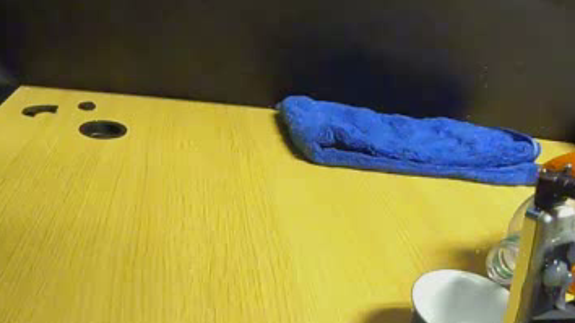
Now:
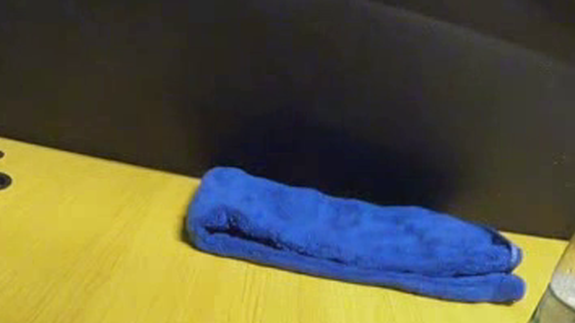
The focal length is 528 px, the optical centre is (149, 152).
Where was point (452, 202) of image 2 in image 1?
[466, 111]
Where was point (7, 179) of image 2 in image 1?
[118, 125]
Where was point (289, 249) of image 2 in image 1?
[382, 155]
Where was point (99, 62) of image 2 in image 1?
[195, 13]
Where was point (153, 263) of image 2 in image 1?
[294, 180]
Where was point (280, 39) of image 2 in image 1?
out of view
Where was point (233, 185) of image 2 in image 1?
[314, 109]
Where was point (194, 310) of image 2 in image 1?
[349, 208]
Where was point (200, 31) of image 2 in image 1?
out of view
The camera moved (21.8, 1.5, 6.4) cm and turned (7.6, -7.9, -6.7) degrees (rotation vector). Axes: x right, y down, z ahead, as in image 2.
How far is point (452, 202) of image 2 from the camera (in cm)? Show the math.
In image 1: (466, 111)
Lens distortion: too large to triangulate
Depth ≈ 55.4 cm
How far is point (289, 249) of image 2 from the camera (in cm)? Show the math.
In image 1: (382, 155)
Lens distortion: too large to triangulate
Depth ≈ 46.9 cm
